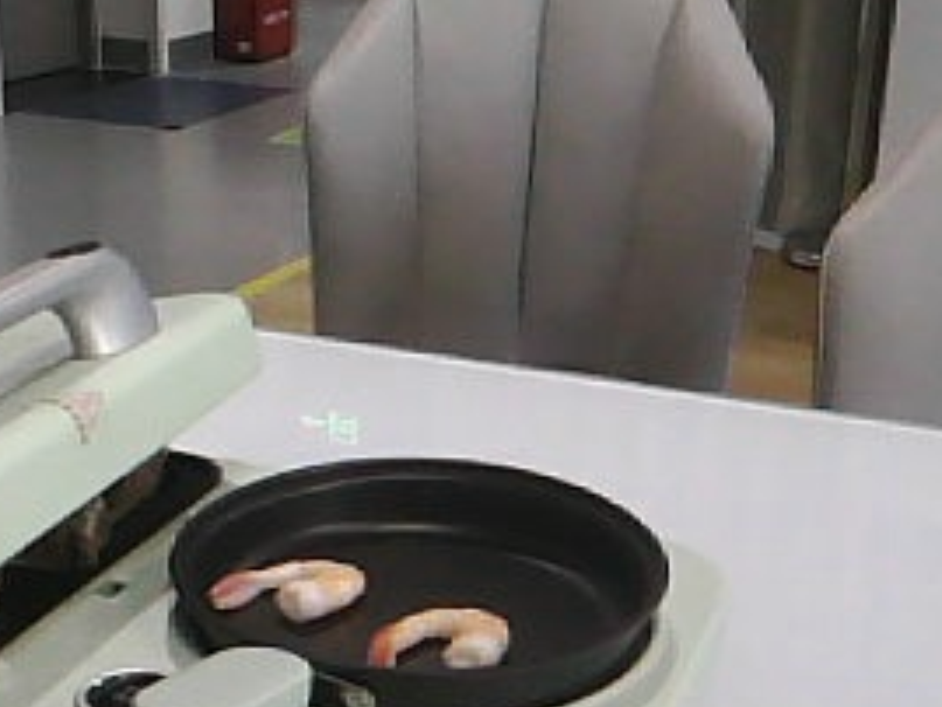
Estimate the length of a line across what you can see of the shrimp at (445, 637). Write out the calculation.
Real size ≈ 4.3 cm
Endpoints: (372, 637), (509, 637)
Apparent size = 509 - 372 = 137 px
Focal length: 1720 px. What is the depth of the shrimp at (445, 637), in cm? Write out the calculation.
Distance from the camera = focal length * real size / apparent size = 1720 * 4.3 / 137 = 54.0 cm
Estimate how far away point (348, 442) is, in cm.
87.7
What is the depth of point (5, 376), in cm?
58.6
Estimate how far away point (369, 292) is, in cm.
184.3
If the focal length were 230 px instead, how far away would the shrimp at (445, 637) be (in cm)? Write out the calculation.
Distance from the camera = focal length * real size / apparent size = 230 * 4.3 / 137 = 7.2 cm
